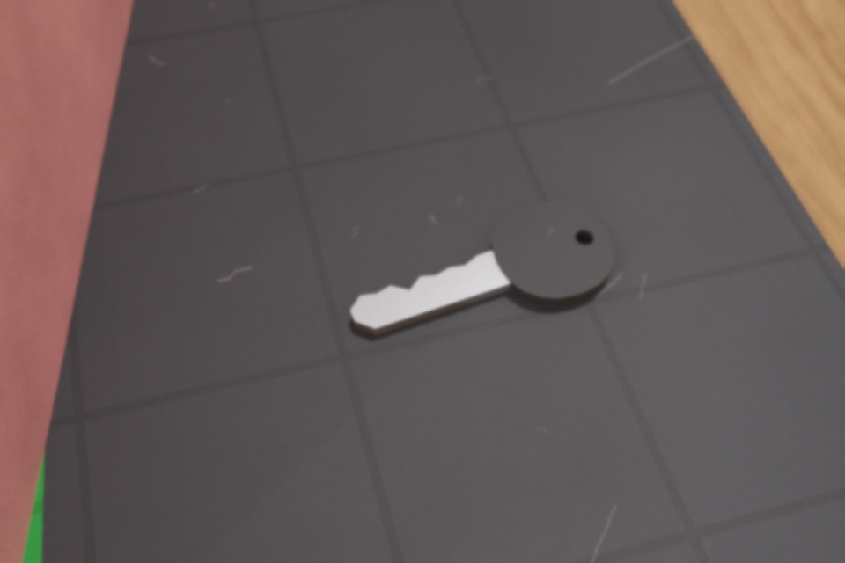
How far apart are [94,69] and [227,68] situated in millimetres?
33

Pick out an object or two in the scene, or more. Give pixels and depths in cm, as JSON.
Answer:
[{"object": "key", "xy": [513, 264], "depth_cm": 20.1}]

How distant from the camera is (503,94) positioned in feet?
0.77

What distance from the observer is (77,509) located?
0.570 ft

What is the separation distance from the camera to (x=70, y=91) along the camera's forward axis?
0.20 m

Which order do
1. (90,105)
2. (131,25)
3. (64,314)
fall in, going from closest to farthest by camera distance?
(64,314), (90,105), (131,25)

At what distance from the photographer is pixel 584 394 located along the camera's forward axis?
188 mm

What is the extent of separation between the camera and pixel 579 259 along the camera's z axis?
0.662ft

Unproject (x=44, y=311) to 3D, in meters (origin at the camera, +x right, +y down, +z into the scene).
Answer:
(-0.070, 0.006, 0.182)

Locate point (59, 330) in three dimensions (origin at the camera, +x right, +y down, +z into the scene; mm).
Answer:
(-70, 9, 190)

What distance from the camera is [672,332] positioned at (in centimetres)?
19.6

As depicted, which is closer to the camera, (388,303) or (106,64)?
(388,303)

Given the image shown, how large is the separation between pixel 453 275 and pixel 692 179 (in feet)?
0.20

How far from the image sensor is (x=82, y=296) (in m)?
0.20

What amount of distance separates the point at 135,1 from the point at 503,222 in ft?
0.38

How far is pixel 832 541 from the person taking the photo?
0.563 ft

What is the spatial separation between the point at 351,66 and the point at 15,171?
93 millimetres
